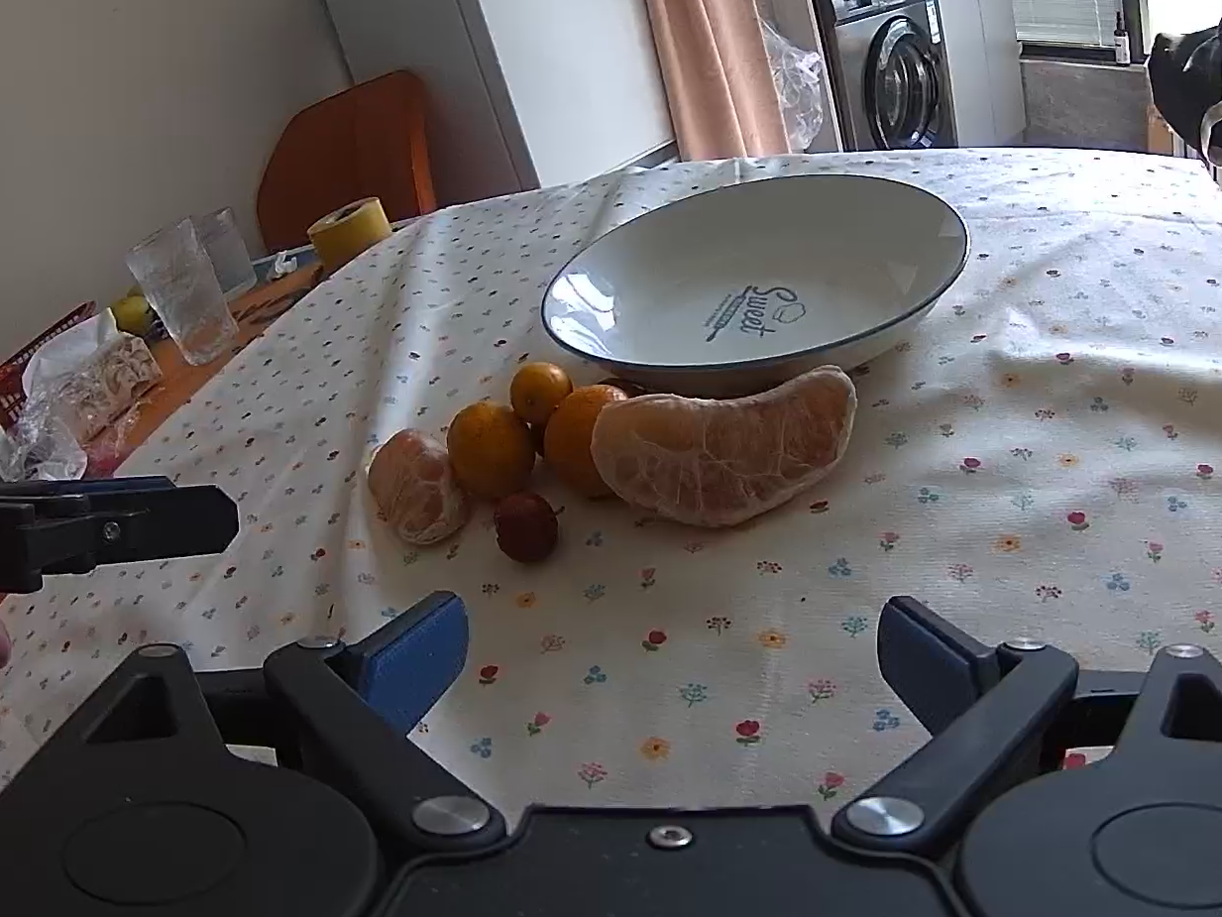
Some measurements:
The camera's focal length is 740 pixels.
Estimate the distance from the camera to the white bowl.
388 mm
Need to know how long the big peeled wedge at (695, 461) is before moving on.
86 mm
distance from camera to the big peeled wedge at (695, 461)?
247 mm
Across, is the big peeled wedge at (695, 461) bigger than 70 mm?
no
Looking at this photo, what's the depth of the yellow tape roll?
645 mm
